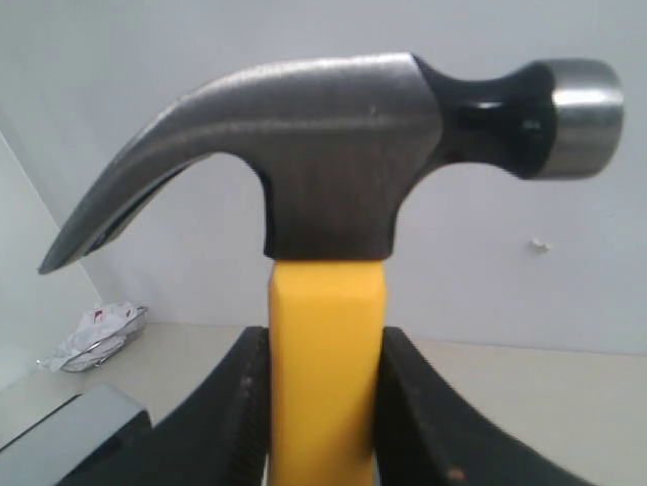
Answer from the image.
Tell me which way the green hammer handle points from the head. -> The handle is yellow-orange, not green; it points down.
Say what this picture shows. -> A claw hammer is held upright close to the camera, in front of a pale surface and a plain light wall.
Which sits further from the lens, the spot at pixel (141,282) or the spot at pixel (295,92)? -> spot at pixel (141,282)
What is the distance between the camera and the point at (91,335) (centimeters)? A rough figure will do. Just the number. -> 115
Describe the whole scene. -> A claw hammer with a dark metal head and a yellow-orange handle fills much of the view, with the black fingers of a gripper on either side of the handle. Behind it are a pale, mostly bare surface and plain light grey walls. On the left are a crumpled whitish item with a shiny edge and a grey, box-like object.
